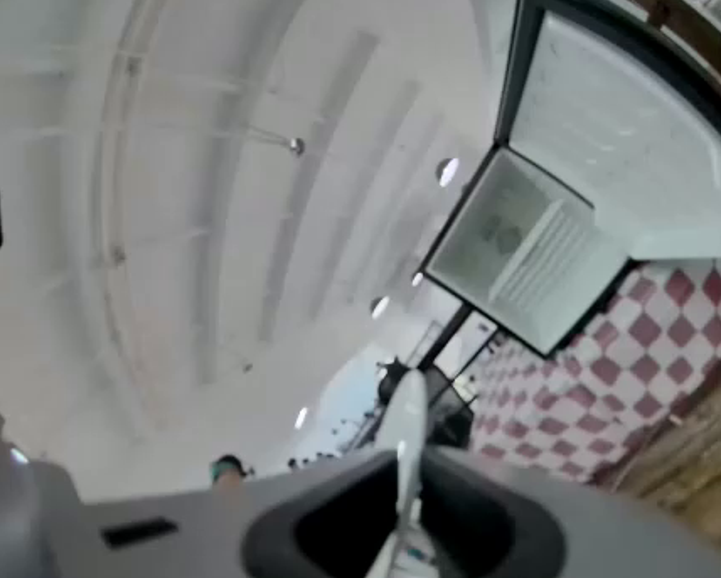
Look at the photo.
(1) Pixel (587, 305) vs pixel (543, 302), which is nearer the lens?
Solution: pixel (587, 305)
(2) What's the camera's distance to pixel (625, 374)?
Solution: Roughly 382 millimetres.
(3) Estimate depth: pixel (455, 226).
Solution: 630 millimetres, roughly.
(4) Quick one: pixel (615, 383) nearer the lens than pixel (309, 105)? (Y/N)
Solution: Y
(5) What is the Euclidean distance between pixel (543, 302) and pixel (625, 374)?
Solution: Somewhere around 364 millimetres.
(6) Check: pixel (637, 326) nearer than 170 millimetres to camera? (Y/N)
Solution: N
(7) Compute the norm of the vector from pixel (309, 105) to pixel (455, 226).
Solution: approx 3374 millimetres
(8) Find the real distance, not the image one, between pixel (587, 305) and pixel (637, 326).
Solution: That's roughly 142 millimetres.
